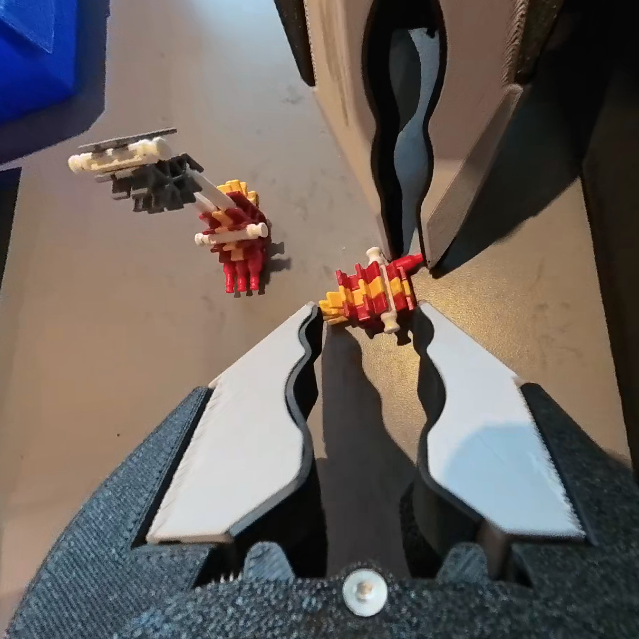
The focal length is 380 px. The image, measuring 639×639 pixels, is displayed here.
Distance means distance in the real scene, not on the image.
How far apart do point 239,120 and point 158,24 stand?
0.094 m

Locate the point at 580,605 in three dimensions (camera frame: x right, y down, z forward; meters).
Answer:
(0.036, 0.040, 0.045)

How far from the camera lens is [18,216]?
0.262 m

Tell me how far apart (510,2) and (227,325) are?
0.496 ft

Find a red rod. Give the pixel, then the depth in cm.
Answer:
(407, 260), 14.9 cm

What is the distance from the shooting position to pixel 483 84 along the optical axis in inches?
4.02

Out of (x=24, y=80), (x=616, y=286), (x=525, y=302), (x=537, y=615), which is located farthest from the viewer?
(x=24, y=80)

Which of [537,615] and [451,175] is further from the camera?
[451,175]

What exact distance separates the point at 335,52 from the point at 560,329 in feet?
0.383

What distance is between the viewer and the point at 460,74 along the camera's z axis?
10.4 cm

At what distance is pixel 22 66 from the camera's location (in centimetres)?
24.2

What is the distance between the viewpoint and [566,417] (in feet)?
0.248

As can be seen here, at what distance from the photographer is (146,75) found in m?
0.245

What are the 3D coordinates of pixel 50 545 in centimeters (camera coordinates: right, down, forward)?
(-12.8, 11.2, 19.9)

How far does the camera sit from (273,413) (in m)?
0.086

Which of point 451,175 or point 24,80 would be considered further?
point 24,80

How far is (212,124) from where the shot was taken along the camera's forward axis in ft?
0.713

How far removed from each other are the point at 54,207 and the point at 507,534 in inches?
11.09
